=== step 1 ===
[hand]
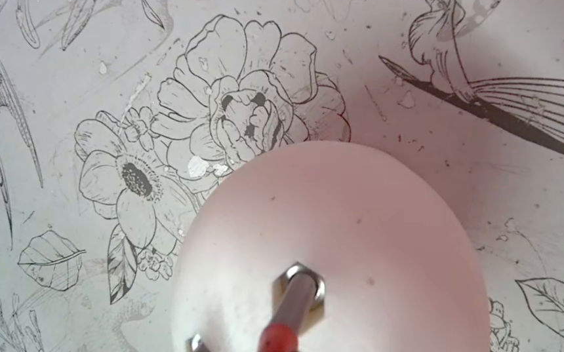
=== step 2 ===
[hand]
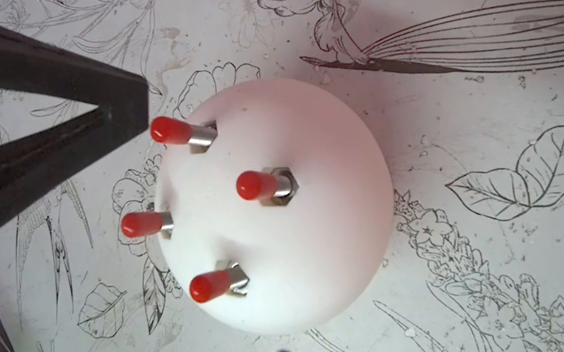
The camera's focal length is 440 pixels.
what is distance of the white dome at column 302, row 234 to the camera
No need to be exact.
177 mm
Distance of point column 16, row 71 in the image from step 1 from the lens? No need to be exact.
273 mm
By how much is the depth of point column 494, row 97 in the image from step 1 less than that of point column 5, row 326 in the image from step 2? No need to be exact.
213 mm
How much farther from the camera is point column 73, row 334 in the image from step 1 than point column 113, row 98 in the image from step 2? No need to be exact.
176 mm
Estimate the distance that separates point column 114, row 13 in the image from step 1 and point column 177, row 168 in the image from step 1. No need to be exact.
91 mm
